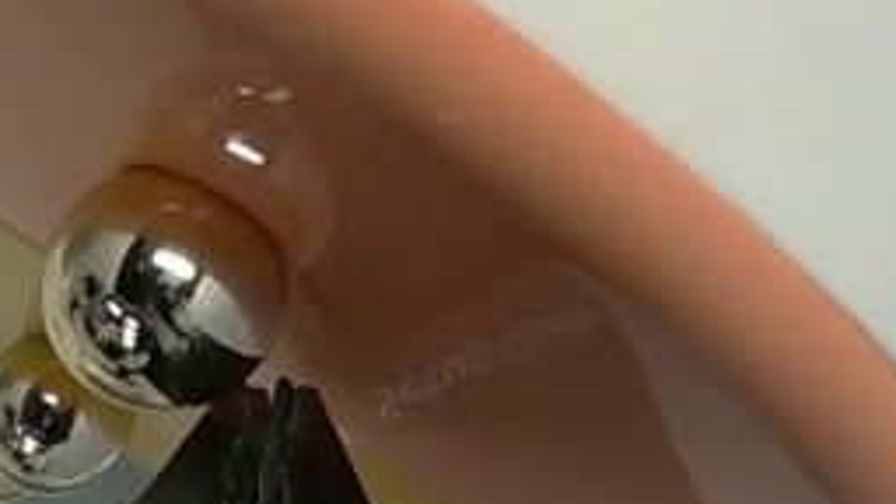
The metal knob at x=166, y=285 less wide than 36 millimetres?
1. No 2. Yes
2
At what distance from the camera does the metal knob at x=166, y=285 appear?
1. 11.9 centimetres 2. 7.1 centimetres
1
